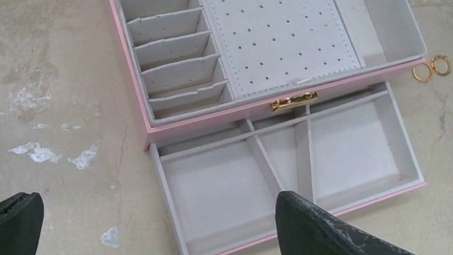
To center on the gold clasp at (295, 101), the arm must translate right.
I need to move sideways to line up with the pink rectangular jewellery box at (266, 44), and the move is 7.4 cm to the right.
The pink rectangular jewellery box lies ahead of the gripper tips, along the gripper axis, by 17.6 cm.
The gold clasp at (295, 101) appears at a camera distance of 31.0 cm.
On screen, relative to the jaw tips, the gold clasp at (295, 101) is higher.
